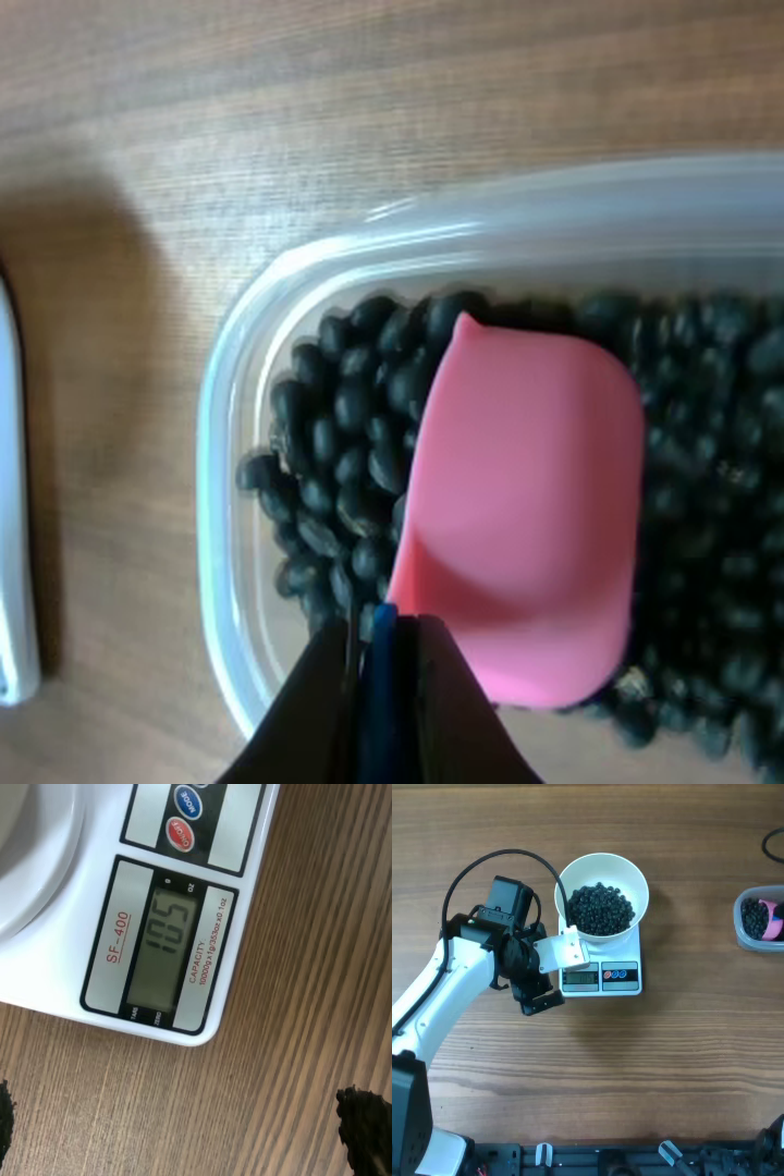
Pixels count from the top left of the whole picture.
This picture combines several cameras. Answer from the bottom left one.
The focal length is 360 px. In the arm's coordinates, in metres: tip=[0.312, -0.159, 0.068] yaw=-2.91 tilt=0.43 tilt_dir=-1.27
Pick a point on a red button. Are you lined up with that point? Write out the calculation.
Red button: pixel (183, 832)
Going straight down, the gripper lands at: (188, 1045)
Error right in the image ≈ -0.003 m
Error up in the image ≈ 0.096 m
Image right, in the arm's axes = (cos(yaw), sin(yaw)) = (cos(-2.91), sin(-2.91)) = (-0.973, -0.230)
Image up, in the arm's axes = (-sin(yaw), cos(yaw)) = (0.230, -0.973)
Move = error right × image right + error up × image up = -0.003 × (-0.973, -0.230) + 0.096 × (0.230, -0.973) = (0.025, -0.093) m
Target = tip + move = (0.312, -0.159) + (0.025, -0.093) = (0.337, -0.252) m
Distance to move = √(0.025² + (-0.093)²) = 0.096 m
Lined up (within 0.02 m)? 0.096 ≥ 0.02, so no
